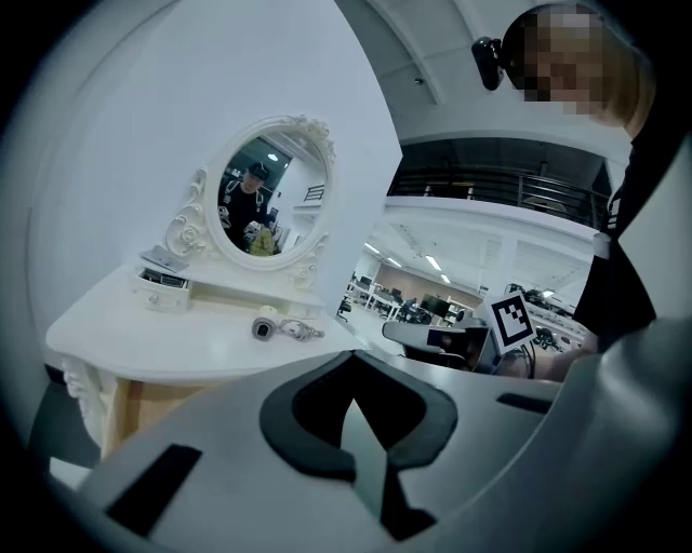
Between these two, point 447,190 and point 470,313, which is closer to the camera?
point 470,313

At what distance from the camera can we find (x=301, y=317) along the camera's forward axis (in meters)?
0.726

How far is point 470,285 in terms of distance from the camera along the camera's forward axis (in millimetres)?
4885

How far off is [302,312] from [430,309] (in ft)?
16.889

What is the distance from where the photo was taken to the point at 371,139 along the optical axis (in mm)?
804

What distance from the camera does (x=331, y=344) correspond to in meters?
0.627

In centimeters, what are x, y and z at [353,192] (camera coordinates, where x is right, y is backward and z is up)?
(3.4, -85.6, 45.9)

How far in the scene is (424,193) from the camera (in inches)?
122.70

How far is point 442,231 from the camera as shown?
3.264 meters

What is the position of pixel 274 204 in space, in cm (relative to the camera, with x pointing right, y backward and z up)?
(-31.2, -63.6, 30.2)

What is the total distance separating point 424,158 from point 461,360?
512.6cm

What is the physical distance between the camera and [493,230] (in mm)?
1928

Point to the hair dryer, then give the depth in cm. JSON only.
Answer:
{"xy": [266, 325], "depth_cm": 43.6}

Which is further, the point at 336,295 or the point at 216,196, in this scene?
the point at 336,295

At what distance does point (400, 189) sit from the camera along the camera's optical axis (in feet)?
11.636

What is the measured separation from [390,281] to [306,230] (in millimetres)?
5106

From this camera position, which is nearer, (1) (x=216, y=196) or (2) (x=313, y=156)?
(1) (x=216, y=196)

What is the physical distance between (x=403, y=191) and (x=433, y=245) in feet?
5.585
